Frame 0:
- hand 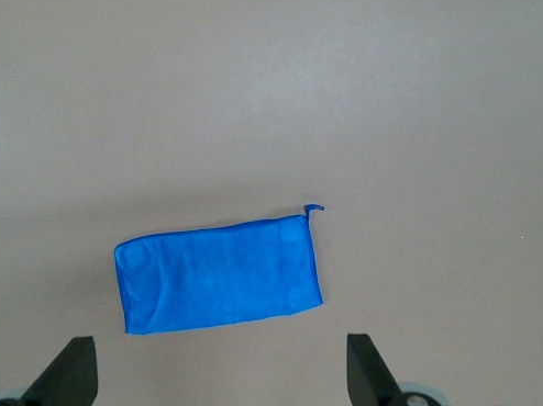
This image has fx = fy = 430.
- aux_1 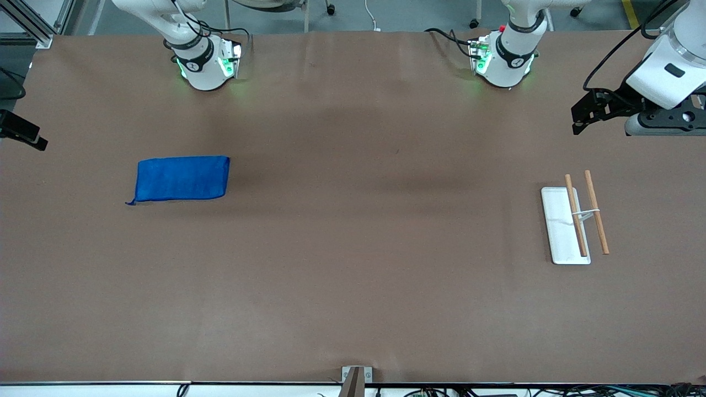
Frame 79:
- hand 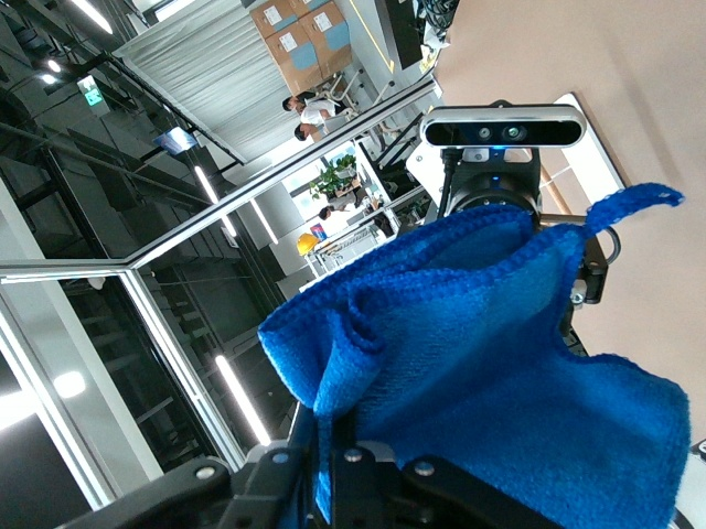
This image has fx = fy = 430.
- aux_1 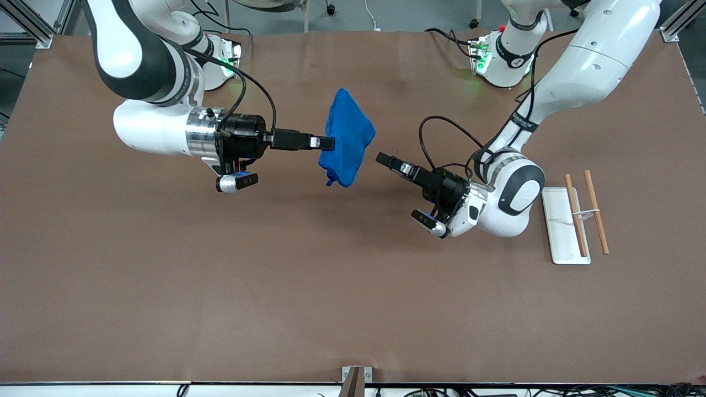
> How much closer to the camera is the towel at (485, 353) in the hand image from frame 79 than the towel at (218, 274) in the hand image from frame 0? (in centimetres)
47.2
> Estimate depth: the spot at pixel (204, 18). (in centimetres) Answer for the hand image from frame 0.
56.2
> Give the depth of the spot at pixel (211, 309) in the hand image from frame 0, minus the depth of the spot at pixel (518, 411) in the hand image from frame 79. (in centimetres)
48.0
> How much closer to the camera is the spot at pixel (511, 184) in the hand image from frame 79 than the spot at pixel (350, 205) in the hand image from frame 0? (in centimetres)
33.6
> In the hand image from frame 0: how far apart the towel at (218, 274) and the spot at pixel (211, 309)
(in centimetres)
5.5
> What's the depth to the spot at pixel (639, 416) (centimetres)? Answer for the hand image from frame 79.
15.0
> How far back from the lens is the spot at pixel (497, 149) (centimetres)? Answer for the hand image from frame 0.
61.1
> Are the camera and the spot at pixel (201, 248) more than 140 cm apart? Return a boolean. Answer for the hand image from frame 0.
False
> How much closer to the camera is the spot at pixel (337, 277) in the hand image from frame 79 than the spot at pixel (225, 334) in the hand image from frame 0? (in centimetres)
49.9
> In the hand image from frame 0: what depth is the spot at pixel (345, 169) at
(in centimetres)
60.8
